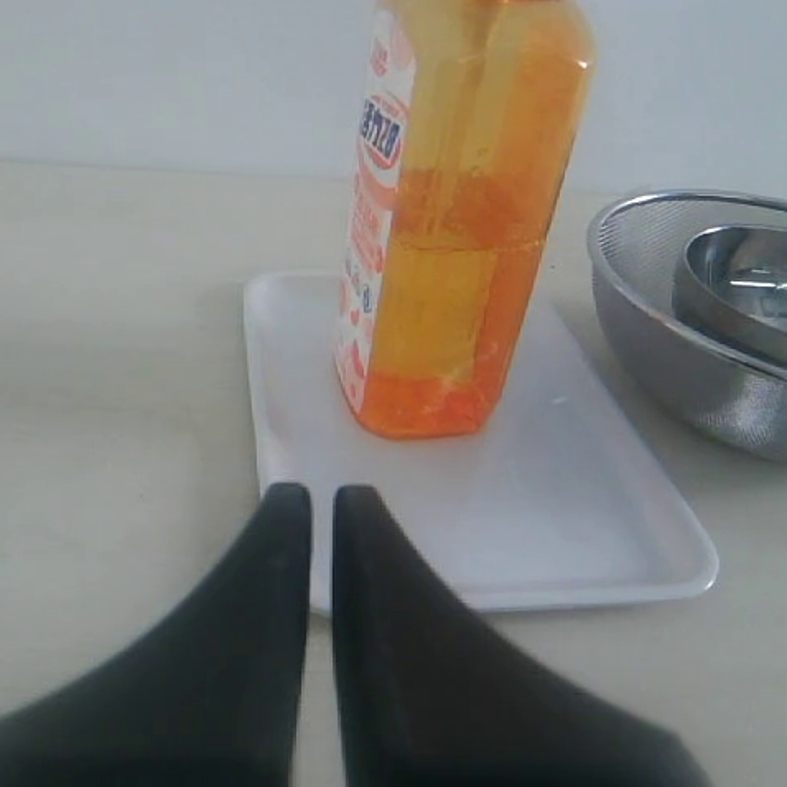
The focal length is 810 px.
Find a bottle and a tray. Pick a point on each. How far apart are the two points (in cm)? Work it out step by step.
Bottle: pixel (461, 226), depth ~ 34.3 cm
Tray: pixel (552, 509), depth ~ 37.7 cm
Offset across the image ~ 13.5 cm
Depth offset = 37.7 - 34.3 = 3.4 cm
Straight-line distance = sqrt(offset across the image**2 + depth offset**2) = sqrt(13.5**2 + 3.4**2) = 13.9 cm
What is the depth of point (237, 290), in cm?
51.3
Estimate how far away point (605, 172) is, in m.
0.701
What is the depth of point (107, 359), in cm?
44.0
